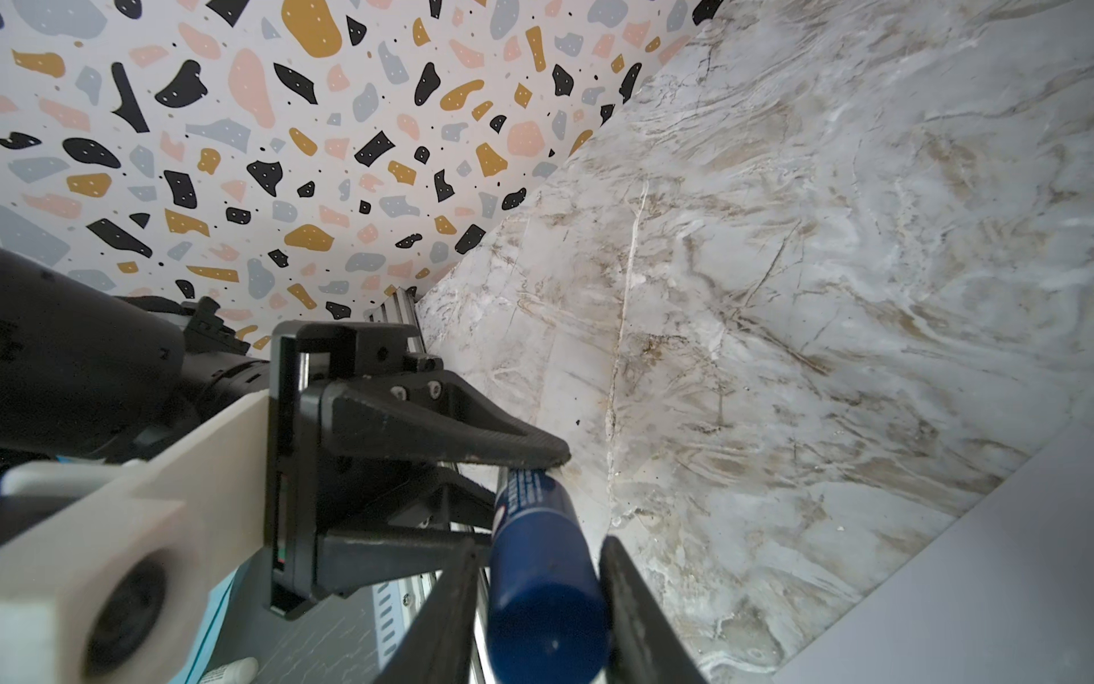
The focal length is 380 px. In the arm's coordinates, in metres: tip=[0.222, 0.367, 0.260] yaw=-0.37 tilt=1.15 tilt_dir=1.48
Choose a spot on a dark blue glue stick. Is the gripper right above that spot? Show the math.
Dark blue glue stick: at (548, 609)
Going straight down, the gripper lands at: (534, 557)
Offset right in the image ≈ 0.012 m
Offset up in the image ≈ -0.009 m
Image right, in the arm's axes = (cos(yaw), sin(yaw)) = (cos(-0.37), sin(-0.37)) = (0.932, -0.362)
Image up, in the arm's axes = (-sin(yaw), cos(yaw)) = (0.362, 0.932)
Move = offset right · image right + offset up · image up = 0.012 · (0.932, -0.362) + (-0.009) · (0.362, 0.932) = (0.008, -0.013) m
New position = tip + move = (0.222, 0.367) + (0.008, -0.013) = (0.230, 0.354) m
Length of the move = √(0.008² + (-0.013)²) = 0.015 m
Lined up (within 0.02 m)? 0.015 < 0.02, so yes
